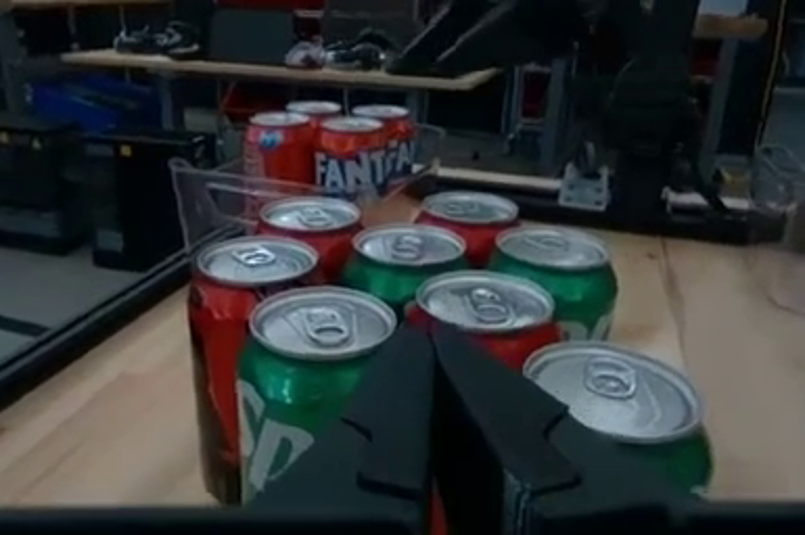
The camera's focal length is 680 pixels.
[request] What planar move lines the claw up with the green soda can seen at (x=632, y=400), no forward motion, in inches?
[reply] 2.9 in right, 2.5 in down
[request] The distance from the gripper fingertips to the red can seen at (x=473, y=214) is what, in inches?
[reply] 10.7 in
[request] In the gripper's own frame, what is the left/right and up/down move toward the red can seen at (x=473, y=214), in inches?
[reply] 2.0 in right, 2.3 in down
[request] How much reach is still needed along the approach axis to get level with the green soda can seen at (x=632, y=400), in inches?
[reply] 3.4 in
